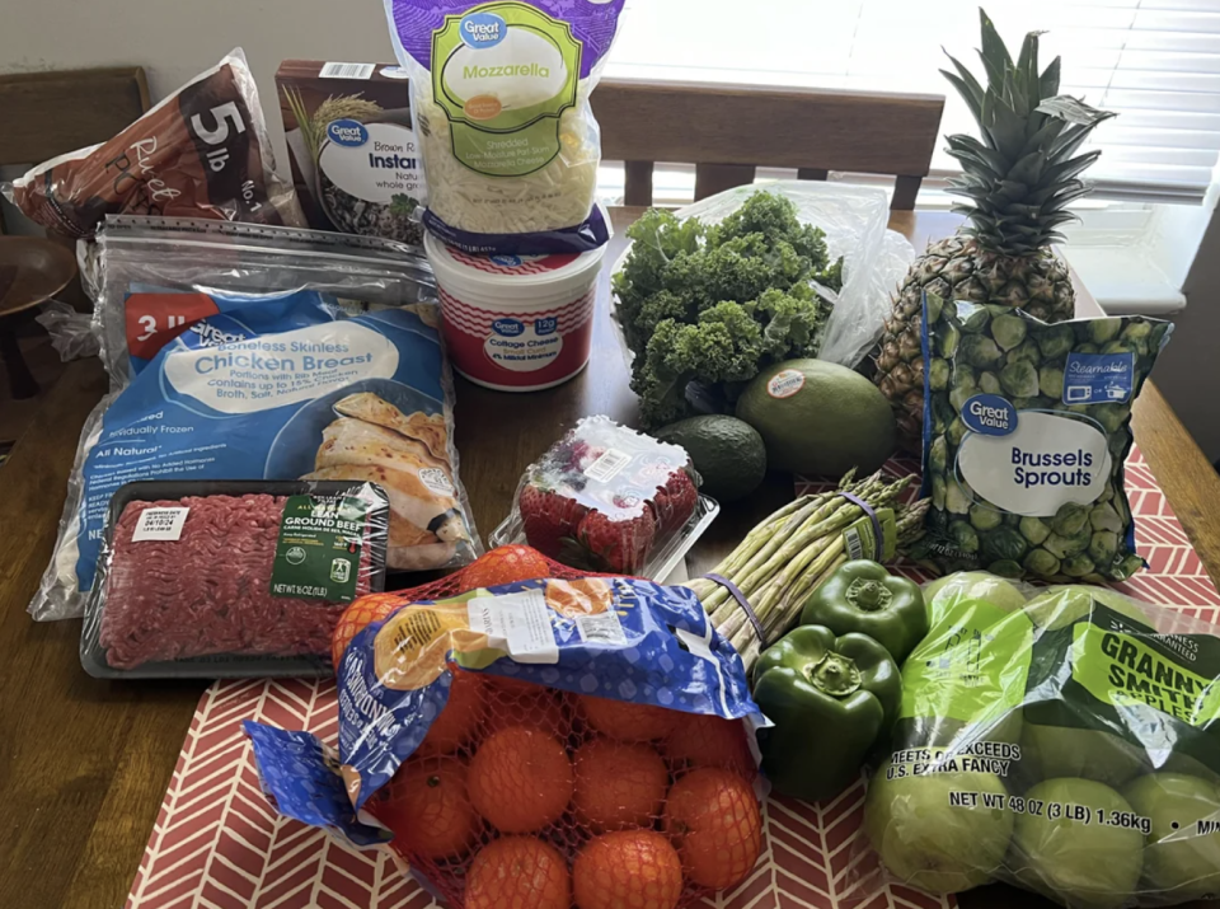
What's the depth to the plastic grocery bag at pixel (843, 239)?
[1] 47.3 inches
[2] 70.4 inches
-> 1
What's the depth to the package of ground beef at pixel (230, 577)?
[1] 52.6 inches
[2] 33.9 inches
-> 2
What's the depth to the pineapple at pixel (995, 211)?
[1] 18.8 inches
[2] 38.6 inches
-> 2
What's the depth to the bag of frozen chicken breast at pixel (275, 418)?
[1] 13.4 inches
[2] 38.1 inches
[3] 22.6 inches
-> 2
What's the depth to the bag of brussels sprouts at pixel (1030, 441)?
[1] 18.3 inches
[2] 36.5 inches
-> 2
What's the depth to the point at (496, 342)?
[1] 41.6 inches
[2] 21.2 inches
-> 1
